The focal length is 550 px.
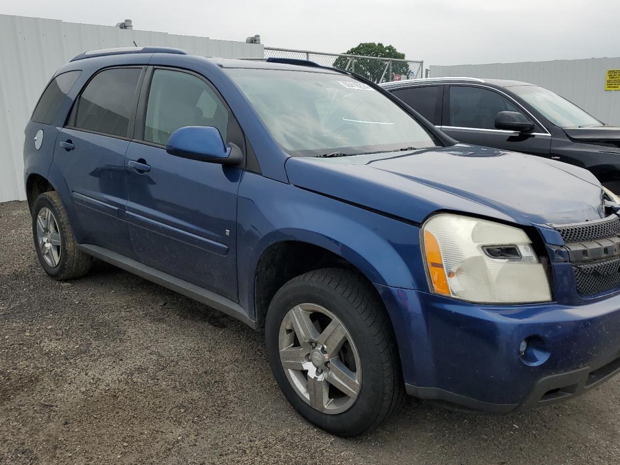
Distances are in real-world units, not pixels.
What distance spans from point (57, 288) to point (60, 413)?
6.41ft

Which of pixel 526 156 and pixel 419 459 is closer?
pixel 419 459

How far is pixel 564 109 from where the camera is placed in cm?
587

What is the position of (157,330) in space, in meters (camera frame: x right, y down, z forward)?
(-1.01, 0.65, 3.63)

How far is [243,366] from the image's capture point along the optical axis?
10.4 ft

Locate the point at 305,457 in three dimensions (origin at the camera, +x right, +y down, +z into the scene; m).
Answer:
(-0.02, 0.97, 2.37)

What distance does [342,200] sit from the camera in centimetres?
236

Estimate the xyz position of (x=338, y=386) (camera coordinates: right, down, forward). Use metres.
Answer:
(0.12, 0.68, 2.40)

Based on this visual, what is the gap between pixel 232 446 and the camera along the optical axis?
2426 millimetres

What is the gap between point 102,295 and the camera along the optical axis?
4.21 metres

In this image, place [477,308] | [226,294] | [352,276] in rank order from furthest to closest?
1. [226,294]
2. [352,276]
3. [477,308]

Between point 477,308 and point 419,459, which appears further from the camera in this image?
point 419,459

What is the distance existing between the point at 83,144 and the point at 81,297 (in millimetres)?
1175

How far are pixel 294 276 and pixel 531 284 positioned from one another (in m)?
1.19

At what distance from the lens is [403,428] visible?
260 cm

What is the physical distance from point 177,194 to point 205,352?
0.99m

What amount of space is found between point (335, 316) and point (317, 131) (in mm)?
1125

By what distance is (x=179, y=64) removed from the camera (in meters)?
3.32

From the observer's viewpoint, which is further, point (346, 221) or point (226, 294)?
point (226, 294)

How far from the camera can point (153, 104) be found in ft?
11.3

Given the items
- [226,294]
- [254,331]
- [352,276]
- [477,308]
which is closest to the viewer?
[477,308]

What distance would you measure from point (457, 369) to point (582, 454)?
34.3 inches

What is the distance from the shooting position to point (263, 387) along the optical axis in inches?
115
